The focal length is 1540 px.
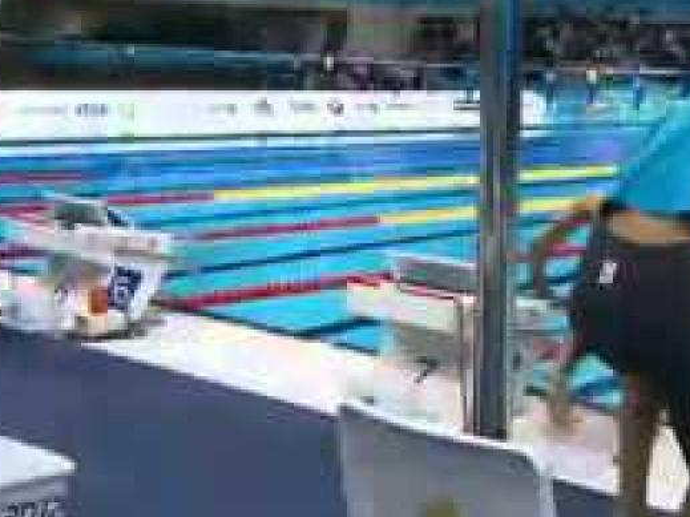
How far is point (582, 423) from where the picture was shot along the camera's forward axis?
3.65 m

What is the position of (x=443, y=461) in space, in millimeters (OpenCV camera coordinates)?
(110, 227, 1715)

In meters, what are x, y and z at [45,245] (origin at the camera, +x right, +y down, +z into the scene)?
(-0.95, -0.04, 5.03)

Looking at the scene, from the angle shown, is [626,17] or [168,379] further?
[626,17]

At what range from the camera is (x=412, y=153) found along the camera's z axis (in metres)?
10.7

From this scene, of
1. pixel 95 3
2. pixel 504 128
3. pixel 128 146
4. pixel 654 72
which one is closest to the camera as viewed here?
pixel 504 128

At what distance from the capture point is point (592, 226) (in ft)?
6.66

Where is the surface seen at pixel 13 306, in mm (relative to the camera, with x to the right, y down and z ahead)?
(-1020, 147, 4875)

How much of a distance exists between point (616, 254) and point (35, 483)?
52.0 inches

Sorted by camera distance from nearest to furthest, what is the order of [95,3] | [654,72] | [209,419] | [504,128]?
1. [504,128]
2. [209,419]
3. [654,72]
4. [95,3]

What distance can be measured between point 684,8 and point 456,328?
9728 mm

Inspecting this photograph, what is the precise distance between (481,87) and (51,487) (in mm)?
1177

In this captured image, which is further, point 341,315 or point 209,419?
point 341,315

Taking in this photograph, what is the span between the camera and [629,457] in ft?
6.76

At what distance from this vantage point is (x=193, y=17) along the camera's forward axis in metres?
15.7

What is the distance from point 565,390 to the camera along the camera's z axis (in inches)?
142

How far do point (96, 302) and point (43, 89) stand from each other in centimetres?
660

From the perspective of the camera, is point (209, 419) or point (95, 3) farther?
point (95, 3)

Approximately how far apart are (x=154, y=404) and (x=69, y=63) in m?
7.72

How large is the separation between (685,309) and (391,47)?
10.2 metres

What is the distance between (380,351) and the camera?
4.07 metres

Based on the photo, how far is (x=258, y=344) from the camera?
4740 millimetres

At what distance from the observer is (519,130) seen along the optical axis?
10.5ft
